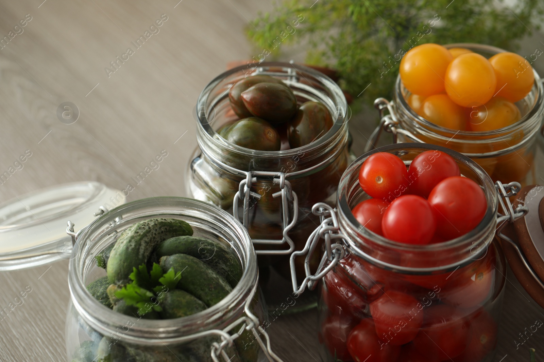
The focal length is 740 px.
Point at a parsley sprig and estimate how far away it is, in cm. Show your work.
Position in the image: (146, 287)
Endpoints: (124, 301), (180, 272)
Size in the image = √((180 − 124)² + (301 − 272)²) = 63 px
Actual size ≈ 3.4 cm
Distance from the camera = focal length × actual size ÷ size in the image = 740 × 3.4 ÷ 63 = 39.9 cm
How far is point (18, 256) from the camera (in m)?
0.500
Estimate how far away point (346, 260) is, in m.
0.438
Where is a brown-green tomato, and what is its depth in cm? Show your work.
Position in the image: (254, 134)
Endpoints: (227, 130), (279, 140)
Size in the image = √((279 − 227)² + (140 − 130)²) = 53 px
Actual size ≈ 3.4 cm
Distance from the camera = focal length × actual size ÷ size in the image = 740 × 3.4 ÷ 53 = 47.5 cm
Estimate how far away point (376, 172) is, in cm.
42.6
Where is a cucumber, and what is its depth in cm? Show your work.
Position in the image: (205, 254)
Endpoints: (165, 240), (241, 268)
Size in the image = √((241 − 165)² + (268 − 240)²) = 81 px
Actual size ≈ 4.7 cm
Distance from the camera = focal length × actual size ÷ size in the image = 740 × 4.7 ÷ 81 = 42.9 cm
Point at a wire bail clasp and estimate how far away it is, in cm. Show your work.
Position in the image: (312, 244)
Endpoints: (299, 293), (334, 210)
Size in the image = √((334 − 299)² + (293 − 210)²) = 90 px
Actual size ≈ 5.4 cm
Distance from the camera = focal length × actual size ÷ size in the image = 740 × 5.4 ÷ 90 = 44.4 cm
